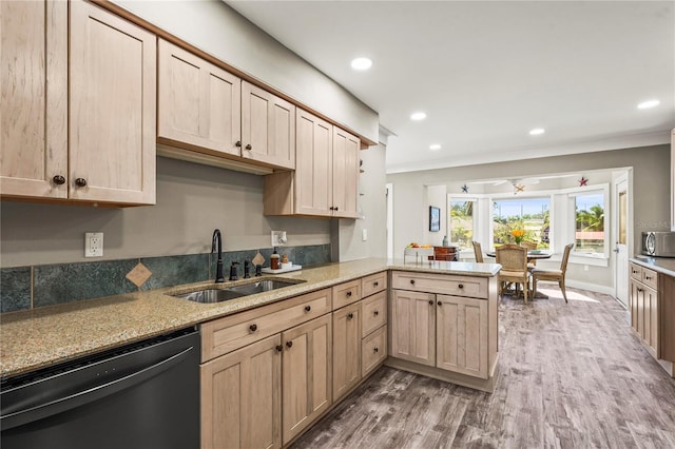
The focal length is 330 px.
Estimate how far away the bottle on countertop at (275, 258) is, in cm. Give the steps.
Endpoints: (275, 246), (275, 269)
Real size ≈ 17.6 cm
Size in the image = 269 − 246 = 23 px
Depth = focal length × real size ÷ size in the image = 330 × 17.6 ÷ 23 = 252.5 cm
